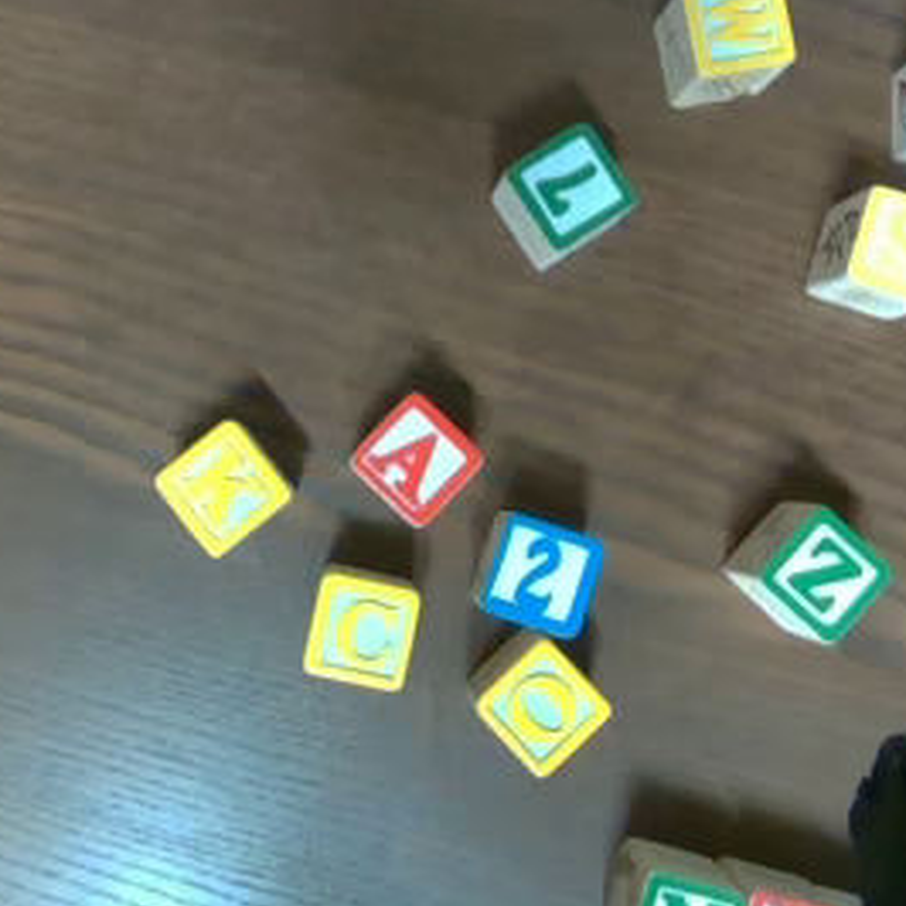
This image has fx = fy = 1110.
Sliding the camera sideways to centre the yellow cube @ (223, 488), which way should it move, left or right?
left
Would a robot be mistaken if it reported that the yellow cube @ (223, 488) appears left of the yellow block @ (366, 607) in the camera image?
no
